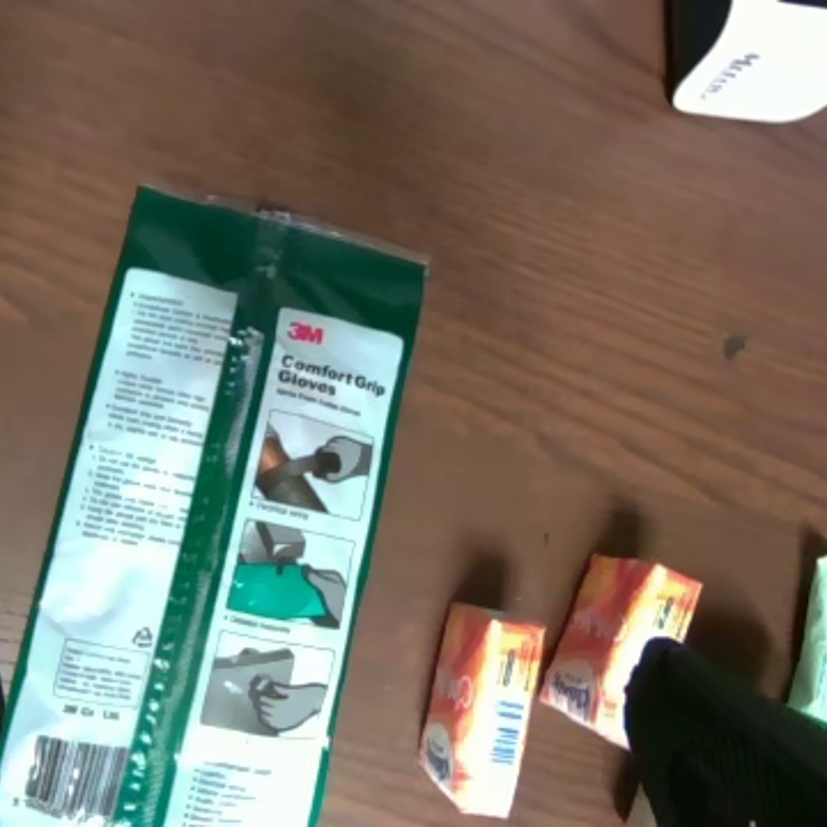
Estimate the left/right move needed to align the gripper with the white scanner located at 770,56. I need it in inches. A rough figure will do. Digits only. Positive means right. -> +9
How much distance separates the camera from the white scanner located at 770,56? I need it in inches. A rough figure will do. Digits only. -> 14
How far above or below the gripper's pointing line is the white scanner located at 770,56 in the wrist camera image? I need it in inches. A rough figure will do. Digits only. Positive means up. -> +3
